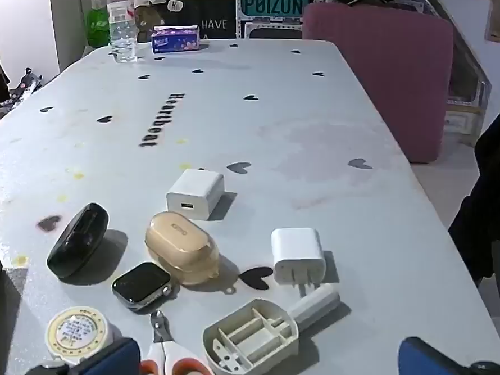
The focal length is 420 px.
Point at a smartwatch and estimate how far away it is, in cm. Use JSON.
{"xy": [142, 287], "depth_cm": 31.7}
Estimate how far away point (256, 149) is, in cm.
53.5
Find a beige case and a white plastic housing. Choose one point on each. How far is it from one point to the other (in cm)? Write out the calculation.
Beige case: pixel (180, 253), depth ≈ 31.6 cm
White plastic housing: pixel (258, 343), depth ≈ 27.9 cm
Offset in the image plane ≈ 8.5 cm
Depth offset = 31.6 − 27.9 = 3.7 cm
Total distance = √(offset in the image plane² + depth offset²) = √(8.5² + 3.7²) = 9.3 cm
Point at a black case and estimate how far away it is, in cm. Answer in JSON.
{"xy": [78, 239], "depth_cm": 32.3}
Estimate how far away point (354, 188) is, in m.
0.465
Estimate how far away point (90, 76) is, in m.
0.837
